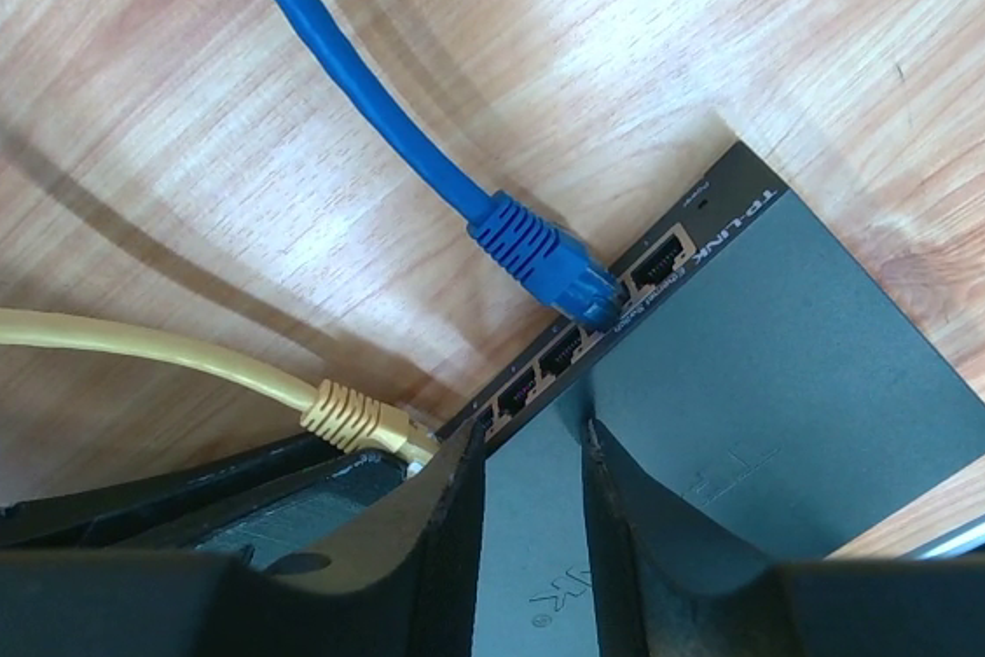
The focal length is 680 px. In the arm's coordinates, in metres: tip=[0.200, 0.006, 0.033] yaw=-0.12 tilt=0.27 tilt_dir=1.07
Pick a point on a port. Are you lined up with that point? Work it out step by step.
Port: pixel (514, 399)
Going straight down, the gripper lands at: (534, 444)
Gap right in the image ~ -0.003 m
Gap up in the image ~ 0.004 m
Image right, in the arm's axes = (cos(yaw), sin(yaw)) = (cos(-0.12), sin(-0.12)) = (0.993, -0.120)
Image up, in the arm's axes = (-sin(yaw), cos(yaw)) = (0.120, 0.993)
Move = gap right * image right + gap up * image up = -0.003 * (0.993, -0.120) + 0.004 * (0.120, 0.993) = (-0.002, 0.004) m
New position = tip + move = (0.200, 0.006) + (-0.002, 0.004) = (0.198, 0.010) m
Length of the move = sqrt((-0.002)**2 + 0.004**2) = 0.004 m
Lined up (within 0.02 m)? 0.004 < 0.02, so yes
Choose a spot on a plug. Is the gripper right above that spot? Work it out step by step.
Plug: pixel (533, 248)
Going straight down, the gripper lands at: (534, 444)
Gap right in the image ~ 0.001 m
Gap up in the image ~ 0.043 m
Image right, in the arm's axes = (cos(yaw), sin(yaw)) = (cos(-0.12), sin(-0.12)) = (0.993, -0.120)
Image up, in the arm's axes = (-sin(yaw), cos(yaw)) = (0.120, 0.993)
Move = gap right * image right + gap up * image up = 0.001 * (0.993, -0.120) + 0.043 * (0.120, 0.993) = (0.006, 0.043) m
New position = tip + move = (0.200, 0.006) + (0.006, 0.043) = (0.206, 0.049) m
Length of the move = sqrt(0.006**2 + 0.043**2) = 0.043 m
Lined up (within 0.02 m)? 0.043 >= 0.02, so no
